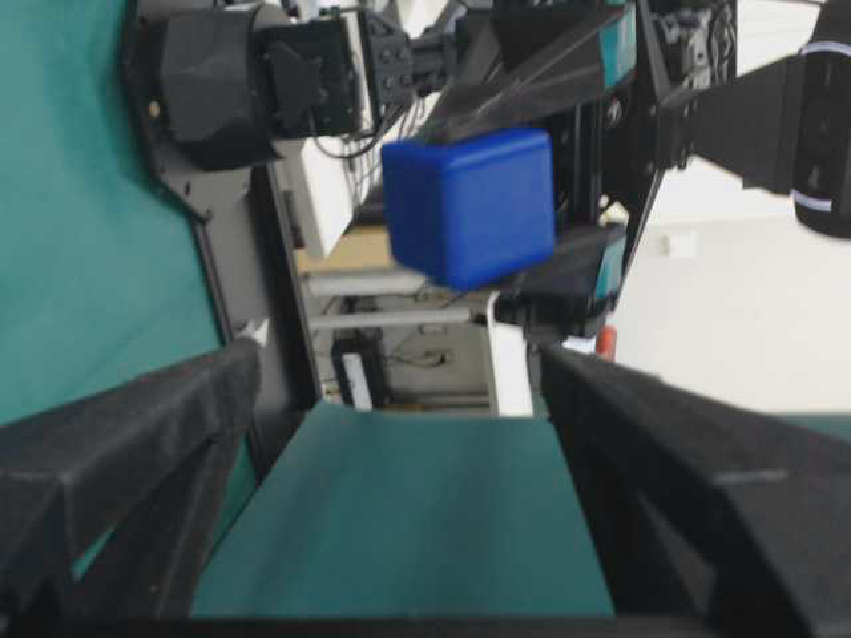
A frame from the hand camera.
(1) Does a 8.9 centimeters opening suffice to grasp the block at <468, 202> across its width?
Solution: Yes
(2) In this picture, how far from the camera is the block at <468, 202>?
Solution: ~255 millimeters
